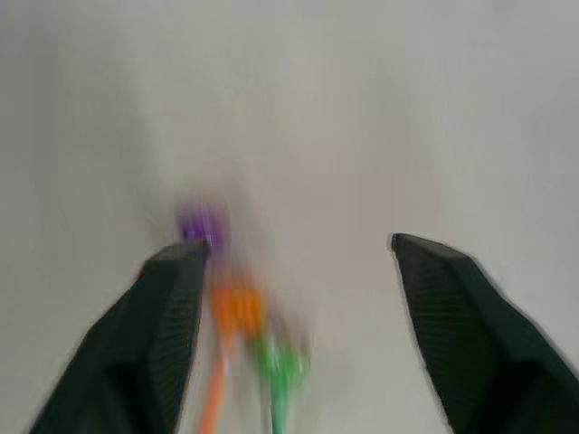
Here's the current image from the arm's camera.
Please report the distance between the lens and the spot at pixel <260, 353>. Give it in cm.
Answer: Roughly 16.1 cm from the viewpoint.
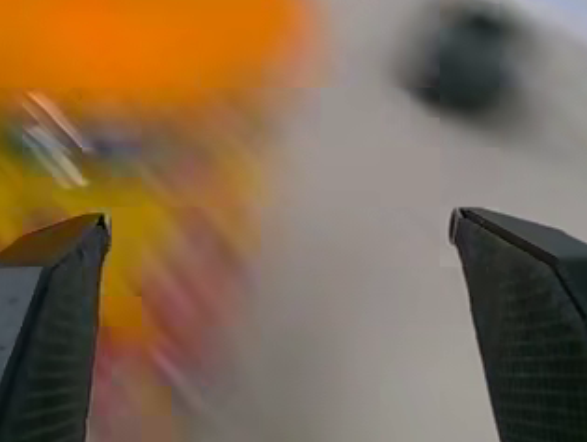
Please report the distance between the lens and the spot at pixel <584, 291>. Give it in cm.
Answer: Roughly 7.4 cm from the viewpoint.
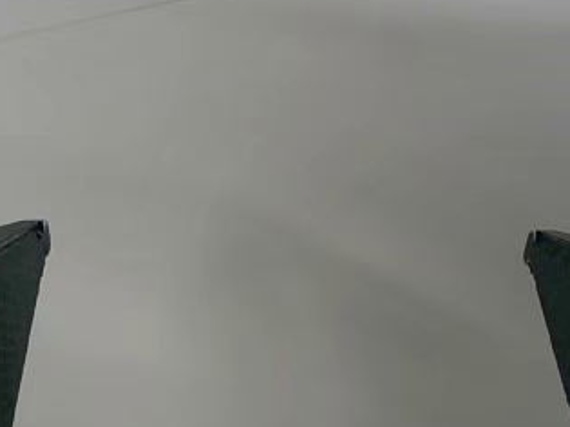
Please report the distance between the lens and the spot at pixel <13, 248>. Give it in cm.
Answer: Roughly 8.6 cm from the viewpoint.
